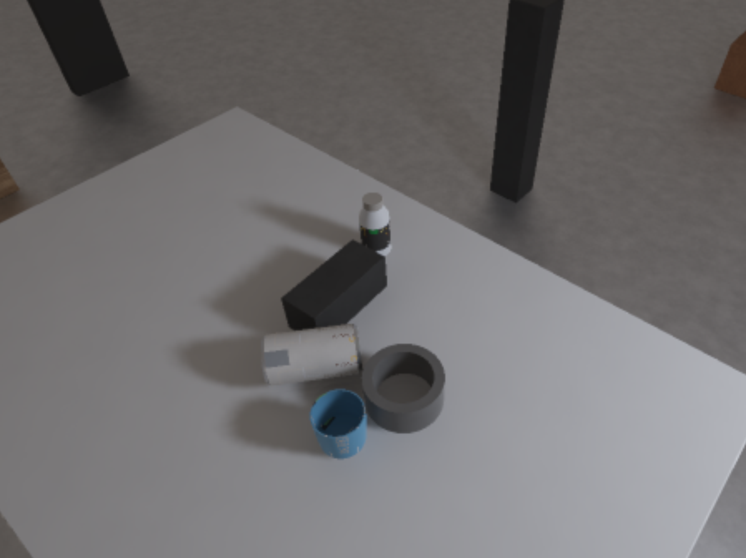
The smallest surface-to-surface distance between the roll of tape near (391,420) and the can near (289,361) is 0.9 cm.
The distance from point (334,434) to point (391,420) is 7.2 cm.
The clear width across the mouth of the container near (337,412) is 6.0 cm.
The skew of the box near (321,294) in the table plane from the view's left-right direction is 50 degrees.
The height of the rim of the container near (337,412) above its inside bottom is 4.9 cm.
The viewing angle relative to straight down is 44 degrees.
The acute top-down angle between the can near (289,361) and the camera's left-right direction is 6 degrees.
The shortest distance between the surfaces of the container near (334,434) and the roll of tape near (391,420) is 1.0 cm.
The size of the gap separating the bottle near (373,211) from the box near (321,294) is 3.3 cm.
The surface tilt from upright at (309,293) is 90 degrees.
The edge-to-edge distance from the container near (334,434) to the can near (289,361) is 4.3 cm.
